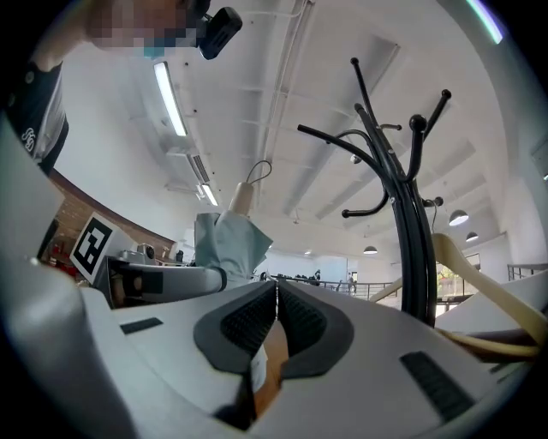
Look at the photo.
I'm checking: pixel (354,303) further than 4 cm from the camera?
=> Yep
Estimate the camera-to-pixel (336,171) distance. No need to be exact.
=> 279 cm
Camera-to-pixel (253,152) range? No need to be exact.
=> 248 cm
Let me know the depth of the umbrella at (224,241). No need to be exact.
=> 13 cm
